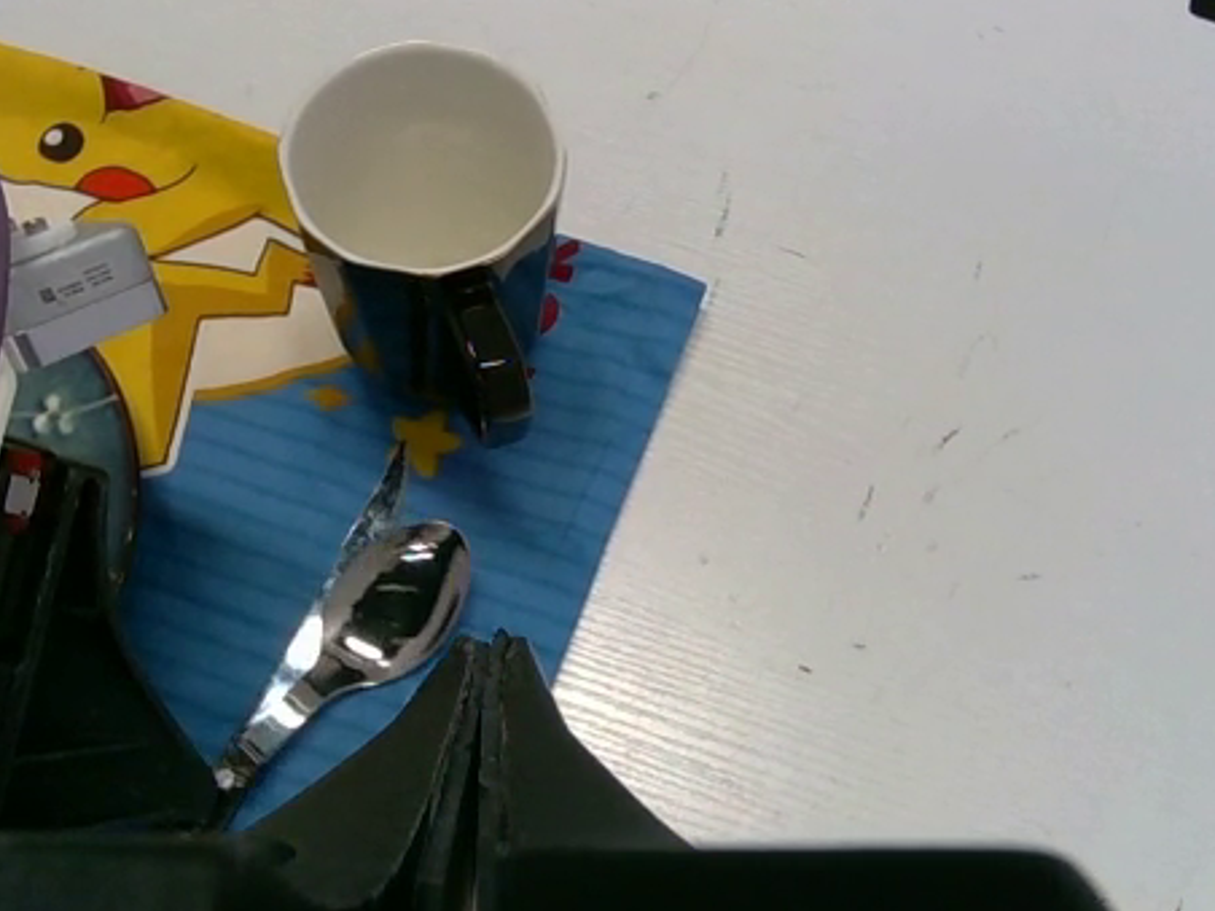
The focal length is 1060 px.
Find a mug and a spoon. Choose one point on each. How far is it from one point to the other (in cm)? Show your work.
Mug: at (423, 159), depth: about 32.4 cm
Spoon: at (388, 611), depth: about 35.1 cm
Difference across the image: about 14.1 cm
Depth difference = 35.1 - 32.4 = 2.7 cm
Distance = sqrt(difference across the image^2 + depth difference^2) = sqrt(14.1^2 + 2.7^2) = 14.4 cm
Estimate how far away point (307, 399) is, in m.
0.40
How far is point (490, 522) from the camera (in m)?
0.38
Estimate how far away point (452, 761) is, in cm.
9.7
